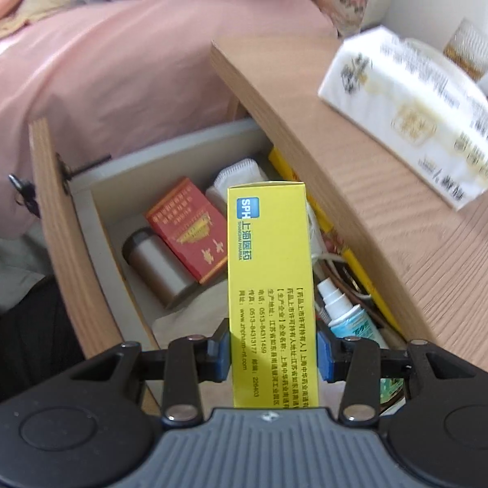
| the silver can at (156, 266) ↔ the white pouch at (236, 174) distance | 5.1 inches. |
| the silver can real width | 1.6 inches. |
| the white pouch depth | 12.6 inches. |
